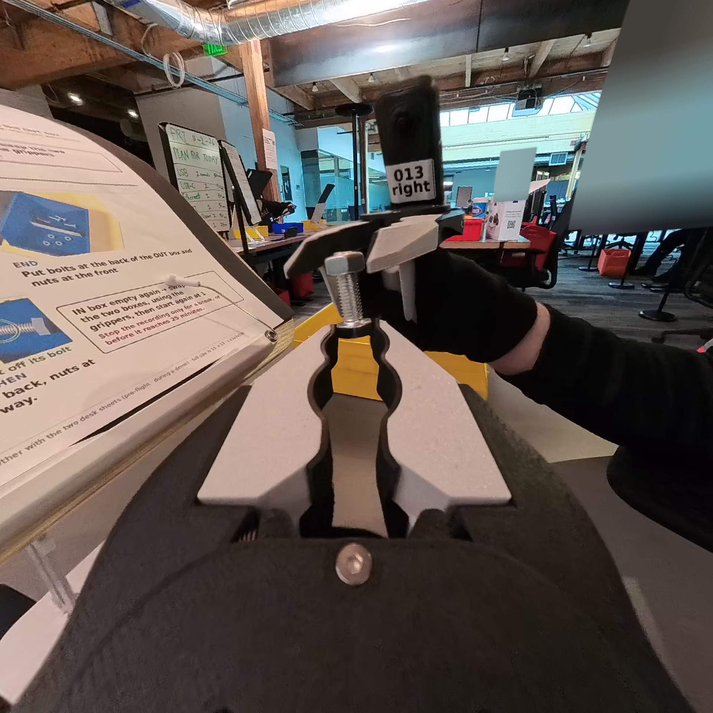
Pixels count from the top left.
Depth to the silver hex-head bolt near <346, 293>, please. Roughly is fine. Answer: About 13 cm.
Ranking the point at <221, 283> and the stand near <116, 270> by distance from the camera, which comes out farther? Answer: The point at <221, 283>.
Find the distance between the point at <623, 294> and the camera. Roughly is fine. Answer: About 327 cm.
Please identify which of the point at <309, 350> and the point at <58, 7> is nearest the camera. Answer: The point at <309, 350>.
So how far away from us is the point at <1, 307> in this picture? Roughly is fine. Answer: About 16 cm.
When you look at this photo, can you tell me which of the two, the point at <206, 300> or the point at <181, 348>, is positioned farther away from the camera that took it? Answer: The point at <206, 300>.
